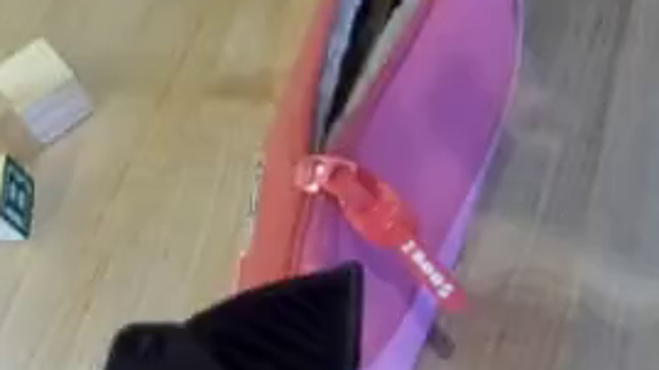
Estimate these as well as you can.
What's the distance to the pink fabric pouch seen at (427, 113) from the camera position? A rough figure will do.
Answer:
33 centimetres
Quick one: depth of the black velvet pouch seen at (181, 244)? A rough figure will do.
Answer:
No black velvet pouch in view, so I can't say.
